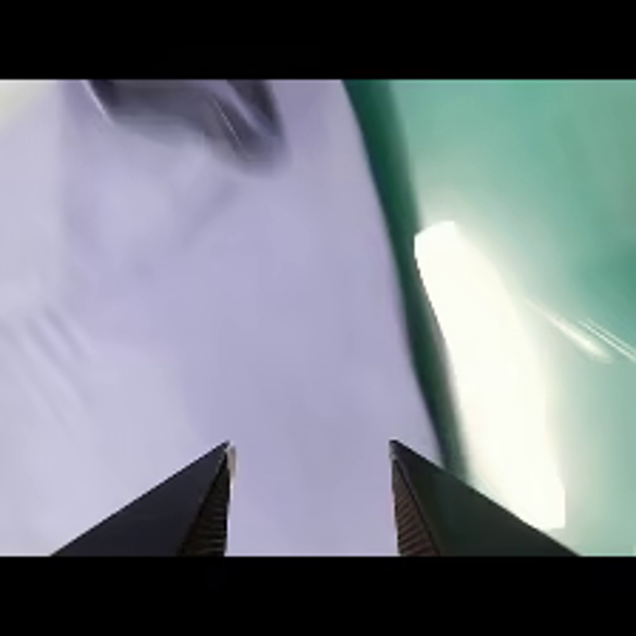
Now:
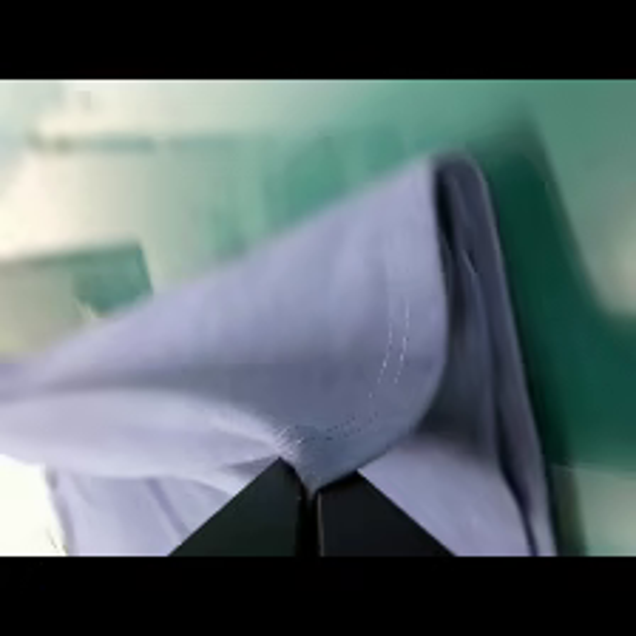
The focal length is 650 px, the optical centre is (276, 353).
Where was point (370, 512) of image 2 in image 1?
on the gripper
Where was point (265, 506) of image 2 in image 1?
on the gripper
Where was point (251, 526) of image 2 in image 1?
on the gripper
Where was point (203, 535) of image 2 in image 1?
on the gripper
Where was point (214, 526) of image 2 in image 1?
on the gripper
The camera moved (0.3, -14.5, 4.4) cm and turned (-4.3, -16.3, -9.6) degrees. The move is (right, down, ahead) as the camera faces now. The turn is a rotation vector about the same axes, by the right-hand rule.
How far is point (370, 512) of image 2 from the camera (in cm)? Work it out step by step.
In image 1: it moves with the camera, so can't triangulate
Estimated depth ~ 14.4 cm
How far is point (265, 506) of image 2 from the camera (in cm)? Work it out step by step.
In image 1: it moves with the camera, so can't triangulate
Estimated depth ~ 14.8 cm
